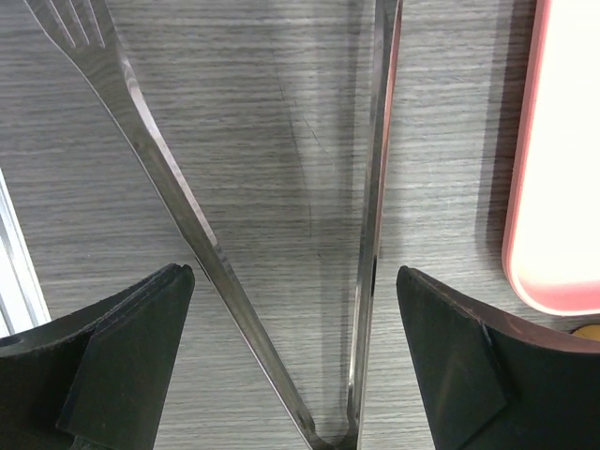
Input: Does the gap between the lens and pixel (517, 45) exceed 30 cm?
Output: no
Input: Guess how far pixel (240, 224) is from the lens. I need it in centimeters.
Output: 15.4 cm
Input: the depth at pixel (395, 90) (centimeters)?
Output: 13.7 cm
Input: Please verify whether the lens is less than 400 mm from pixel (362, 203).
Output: yes
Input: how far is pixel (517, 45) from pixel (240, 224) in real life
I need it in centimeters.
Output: 12.5 cm
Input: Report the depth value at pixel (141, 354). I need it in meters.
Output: 0.102 m
